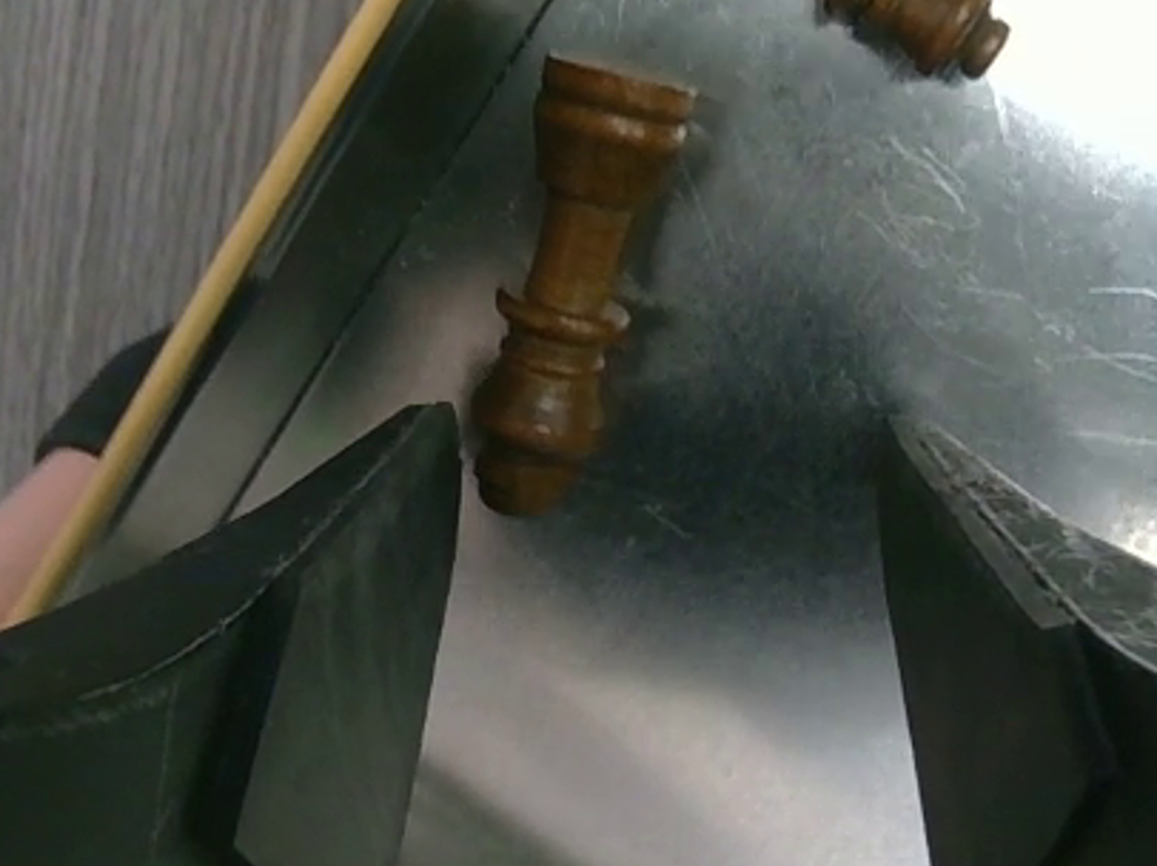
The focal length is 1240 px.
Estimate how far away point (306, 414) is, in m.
0.17
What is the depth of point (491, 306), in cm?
16.1
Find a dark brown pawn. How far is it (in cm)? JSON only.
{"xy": [608, 115], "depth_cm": 13.8}
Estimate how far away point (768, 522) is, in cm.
16.0
